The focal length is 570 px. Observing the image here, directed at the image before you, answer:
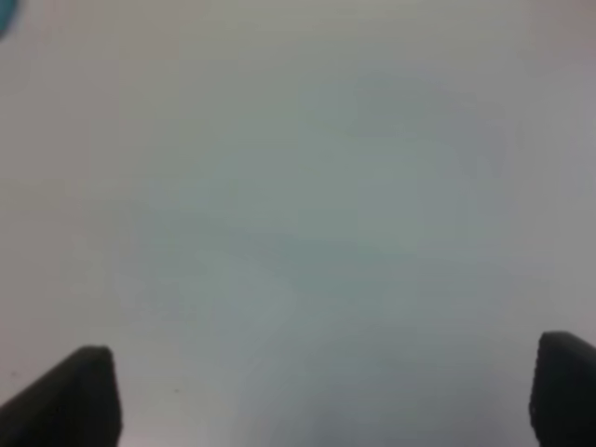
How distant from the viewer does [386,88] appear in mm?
442

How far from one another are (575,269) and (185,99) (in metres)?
0.301

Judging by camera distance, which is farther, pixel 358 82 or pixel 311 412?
pixel 358 82

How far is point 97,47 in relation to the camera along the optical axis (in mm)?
430

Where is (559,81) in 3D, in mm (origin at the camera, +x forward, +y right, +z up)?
(461, 208, 115)

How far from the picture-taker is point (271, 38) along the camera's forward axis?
45.0 cm

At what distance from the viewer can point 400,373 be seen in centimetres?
35.2

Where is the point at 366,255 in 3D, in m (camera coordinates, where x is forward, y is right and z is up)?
(0.383, 0.045, -0.021)

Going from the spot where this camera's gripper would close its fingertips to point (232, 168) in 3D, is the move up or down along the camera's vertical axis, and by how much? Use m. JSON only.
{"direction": "up", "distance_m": 0.070}

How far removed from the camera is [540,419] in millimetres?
116

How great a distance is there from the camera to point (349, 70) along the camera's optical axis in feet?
1.462

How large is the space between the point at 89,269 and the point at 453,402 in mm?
240

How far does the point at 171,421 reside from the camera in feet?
1.075

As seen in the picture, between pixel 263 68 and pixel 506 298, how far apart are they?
0.799ft

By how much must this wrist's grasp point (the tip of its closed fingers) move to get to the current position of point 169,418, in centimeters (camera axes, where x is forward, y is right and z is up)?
(20.8, -7.7, -8.2)

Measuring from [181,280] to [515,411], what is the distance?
222mm

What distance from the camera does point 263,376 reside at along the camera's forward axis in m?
0.343

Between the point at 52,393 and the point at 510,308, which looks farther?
the point at 510,308

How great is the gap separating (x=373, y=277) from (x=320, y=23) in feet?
0.712

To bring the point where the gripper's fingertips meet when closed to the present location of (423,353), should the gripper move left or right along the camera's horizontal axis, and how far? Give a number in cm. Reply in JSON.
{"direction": "right", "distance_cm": 7.5}

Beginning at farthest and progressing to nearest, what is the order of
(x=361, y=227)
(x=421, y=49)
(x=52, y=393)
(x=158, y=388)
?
(x=421, y=49) > (x=361, y=227) > (x=158, y=388) > (x=52, y=393)

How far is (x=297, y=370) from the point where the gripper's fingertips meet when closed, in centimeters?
23.4

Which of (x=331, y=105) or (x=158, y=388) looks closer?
(x=158, y=388)

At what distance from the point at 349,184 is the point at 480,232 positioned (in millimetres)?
97

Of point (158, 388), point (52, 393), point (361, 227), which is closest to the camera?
point (52, 393)

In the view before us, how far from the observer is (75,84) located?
41.5cm

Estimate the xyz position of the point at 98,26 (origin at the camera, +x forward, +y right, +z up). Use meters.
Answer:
(0.438, -0.154, 0.151)
